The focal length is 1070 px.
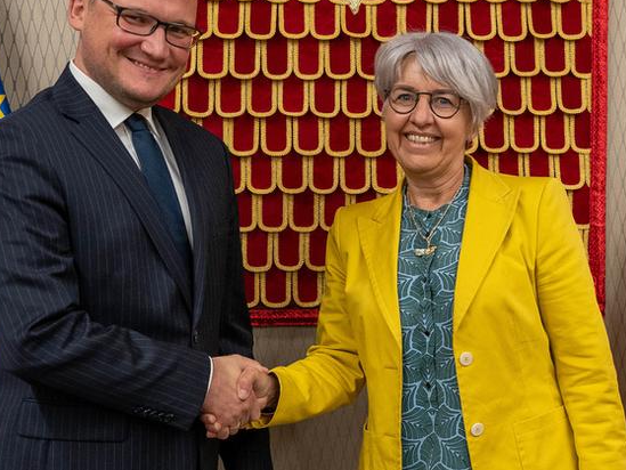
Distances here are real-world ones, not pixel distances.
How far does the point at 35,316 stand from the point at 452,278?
59cm

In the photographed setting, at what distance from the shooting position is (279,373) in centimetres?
157

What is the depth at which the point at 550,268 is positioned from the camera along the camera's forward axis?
1522mm

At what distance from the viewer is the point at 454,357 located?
1.51 meters

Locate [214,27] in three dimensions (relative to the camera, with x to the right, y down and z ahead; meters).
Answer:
(-0.17, -0.36, 1.91)

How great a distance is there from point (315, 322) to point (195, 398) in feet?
1.88

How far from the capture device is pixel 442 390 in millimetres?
1512

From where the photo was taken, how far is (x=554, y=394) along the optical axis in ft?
5.03

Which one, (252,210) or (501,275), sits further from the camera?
(252,210)

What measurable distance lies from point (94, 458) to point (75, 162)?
383mm

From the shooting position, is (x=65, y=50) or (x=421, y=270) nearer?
(x=421, y=270)

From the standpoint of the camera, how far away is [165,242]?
1.40m

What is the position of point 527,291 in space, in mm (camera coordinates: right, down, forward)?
(303, 81, 1519)

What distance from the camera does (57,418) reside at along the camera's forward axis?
1.36 m

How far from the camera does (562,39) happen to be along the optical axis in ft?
6.39

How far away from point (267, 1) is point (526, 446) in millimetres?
908

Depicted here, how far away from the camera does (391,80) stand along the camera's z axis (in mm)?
1561

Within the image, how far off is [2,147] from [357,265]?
55cm

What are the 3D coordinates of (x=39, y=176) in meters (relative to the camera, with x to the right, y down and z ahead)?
(-0.35, -0.07, 1.36)

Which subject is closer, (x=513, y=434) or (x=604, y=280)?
(x=513, y=434)

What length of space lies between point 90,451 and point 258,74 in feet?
2.67
